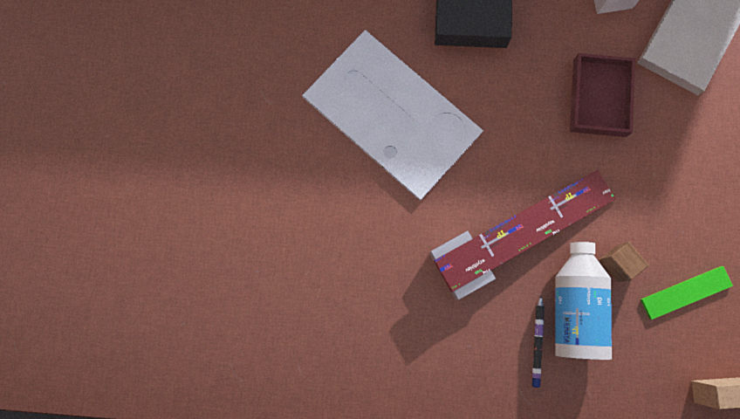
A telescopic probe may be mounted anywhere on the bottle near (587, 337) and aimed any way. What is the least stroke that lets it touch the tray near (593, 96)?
approximately 6 in
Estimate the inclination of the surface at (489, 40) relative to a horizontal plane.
approximately 89 deg
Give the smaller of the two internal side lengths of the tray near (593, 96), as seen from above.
approximately 3 in
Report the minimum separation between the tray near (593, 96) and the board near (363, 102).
approximately 5 in
